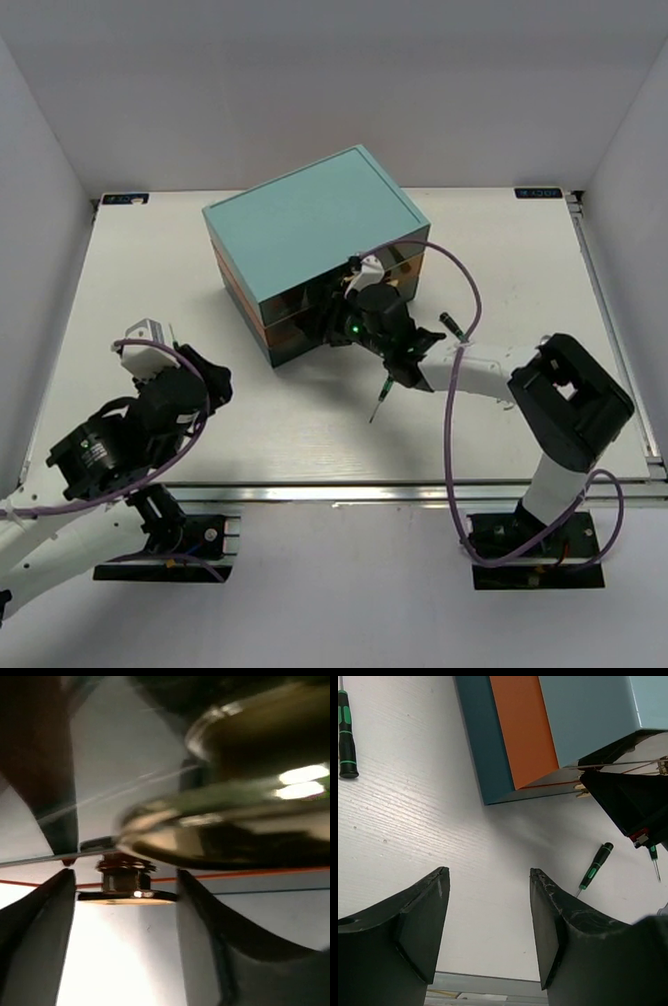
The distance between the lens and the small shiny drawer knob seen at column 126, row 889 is 146 mm.
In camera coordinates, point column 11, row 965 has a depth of 73 mm.
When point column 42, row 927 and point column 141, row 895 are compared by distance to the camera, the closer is point column 42, row 927.
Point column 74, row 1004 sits 297 mm from the camera.
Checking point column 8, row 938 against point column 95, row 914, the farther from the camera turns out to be point column 95, row 914.
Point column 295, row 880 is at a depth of 224 mm.
